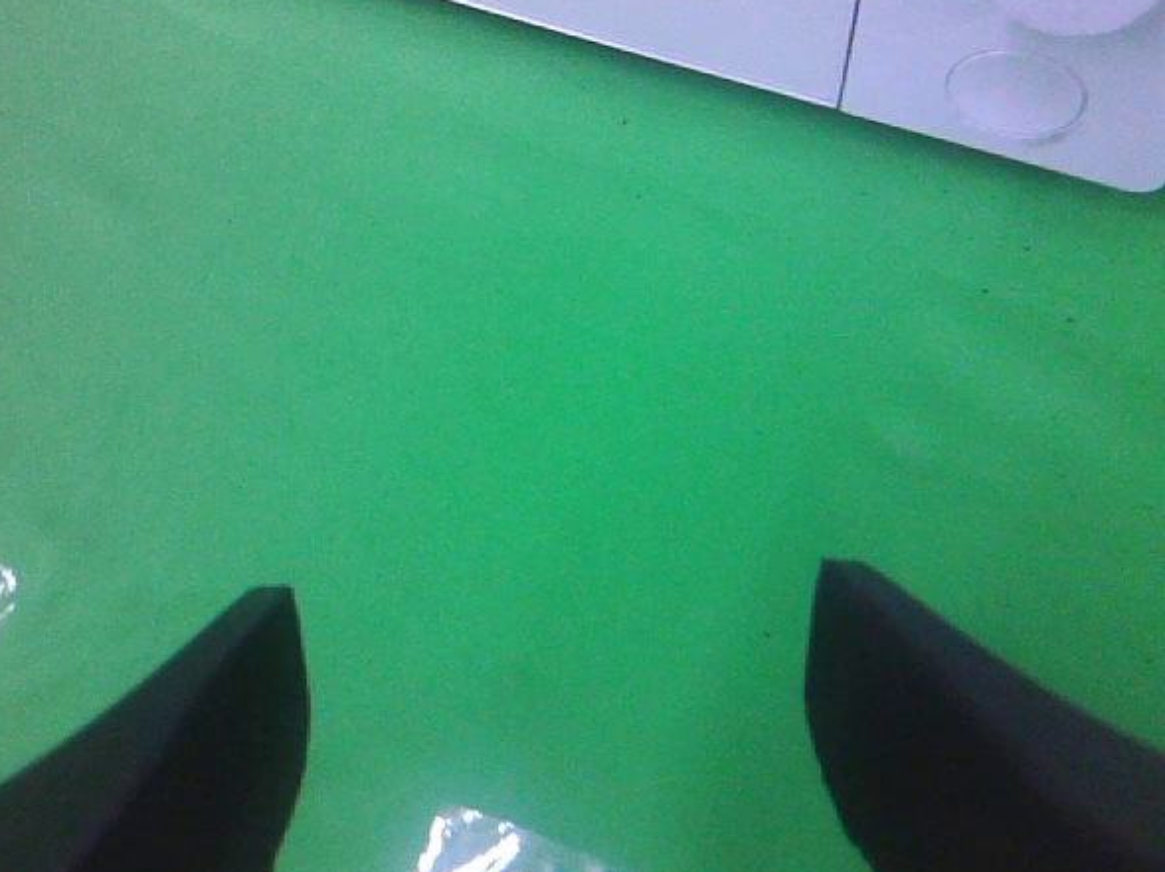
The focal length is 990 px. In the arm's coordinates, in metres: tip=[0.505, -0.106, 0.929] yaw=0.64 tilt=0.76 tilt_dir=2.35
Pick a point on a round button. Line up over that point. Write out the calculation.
Round button: at (1027, 97)
Spot straight below the gripper: (603, 735)
Offset right in the picture ≈ 0.117 m
Offset up in the picture ≈ 0.149 m
Picture right, in the arm's axes = (cos(yaw), sin(yaw)) = (cos(0.64), sin(0.64)) = (0.802, 0.597)
Picture up, in the arm's axes = (-sin(yaw), cos(yaw)) = (-0.597, 0.802)
Move = offset right × picture right + offset up × picture up = 0.117 × (0.802, 0.597) + 0.149 × (-0.597, 0.802) = (0.005, 0.189) m
Target = tip + move = (0.505, -0.106) + (0.005, 0.189) = (0.510, 0.083) m
Distance to move = √(0.005² + 0.189²) = 0.189 m
Lined up already (within 0.02 m)? 0.189 ≥ 0.02, so no
